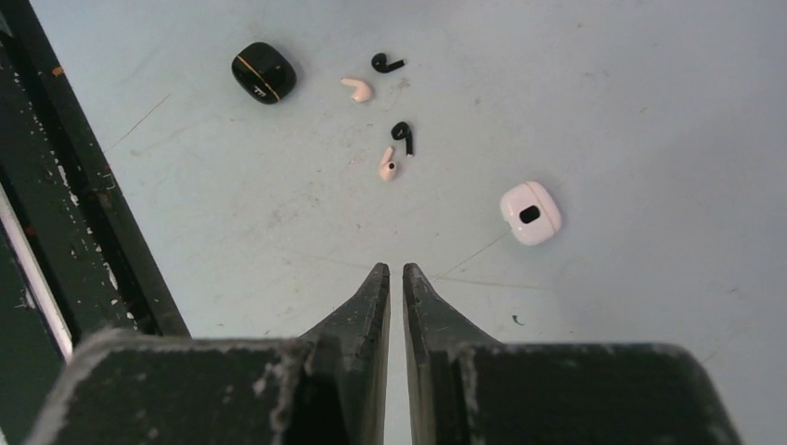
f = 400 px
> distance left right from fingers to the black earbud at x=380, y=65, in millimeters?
14 mm to the left
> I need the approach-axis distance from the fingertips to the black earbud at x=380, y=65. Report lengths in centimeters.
Approximately 26.3 cm
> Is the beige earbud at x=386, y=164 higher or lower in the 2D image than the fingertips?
Higher
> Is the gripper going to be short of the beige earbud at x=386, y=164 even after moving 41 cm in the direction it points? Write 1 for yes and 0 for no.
0
